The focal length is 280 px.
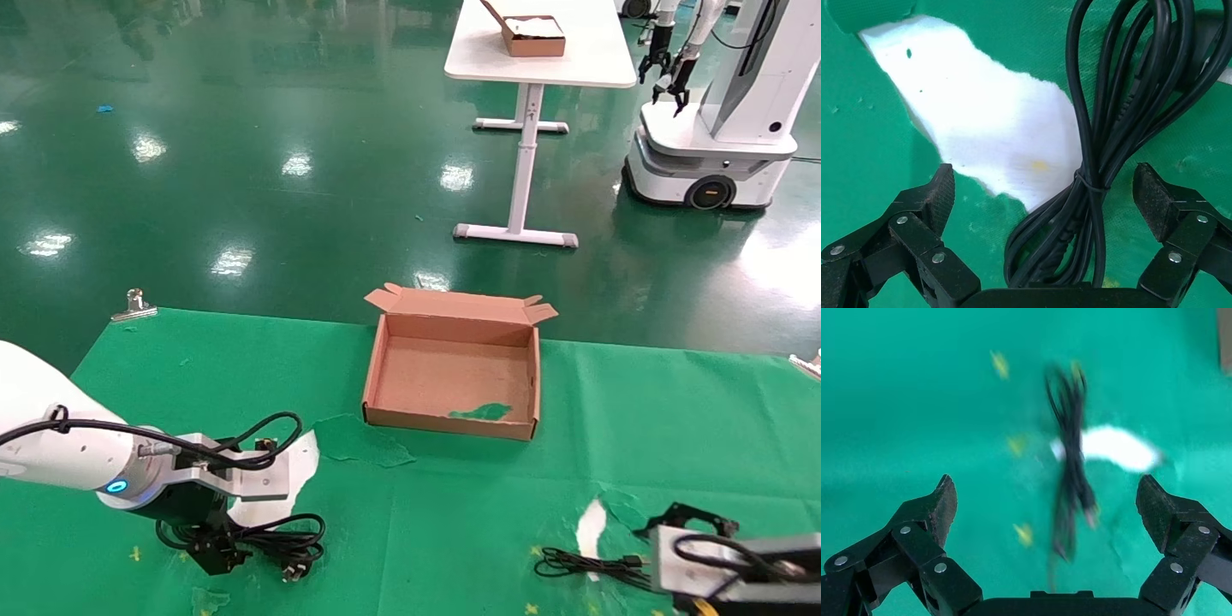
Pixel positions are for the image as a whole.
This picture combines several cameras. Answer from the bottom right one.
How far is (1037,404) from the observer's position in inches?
9.33

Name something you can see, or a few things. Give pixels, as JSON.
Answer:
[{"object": "thin bundled mouse cable", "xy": [1071, 463]}]

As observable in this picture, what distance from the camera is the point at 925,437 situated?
0.712 ft

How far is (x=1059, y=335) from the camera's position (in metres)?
0.24

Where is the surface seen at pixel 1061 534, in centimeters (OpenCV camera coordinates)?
(3.0, 6.1, 23.7)

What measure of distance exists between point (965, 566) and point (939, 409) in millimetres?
125

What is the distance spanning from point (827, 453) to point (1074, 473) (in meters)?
0.19

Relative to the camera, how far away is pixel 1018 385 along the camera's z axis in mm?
234

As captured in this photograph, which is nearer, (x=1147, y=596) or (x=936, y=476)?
(x=1147, y=596)

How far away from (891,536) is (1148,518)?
0.11 meters

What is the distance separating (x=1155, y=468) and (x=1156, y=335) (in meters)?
0.13

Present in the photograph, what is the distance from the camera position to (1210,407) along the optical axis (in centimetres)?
27.3

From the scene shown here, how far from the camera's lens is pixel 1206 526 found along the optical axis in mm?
99

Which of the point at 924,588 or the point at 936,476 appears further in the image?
the point at 936,476

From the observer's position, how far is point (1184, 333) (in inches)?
10.66

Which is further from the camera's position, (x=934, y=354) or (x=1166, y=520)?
(x=934, y=354)

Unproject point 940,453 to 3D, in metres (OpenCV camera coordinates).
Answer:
(-0.067, -0.007, 0.219)

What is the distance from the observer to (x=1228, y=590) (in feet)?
0.31
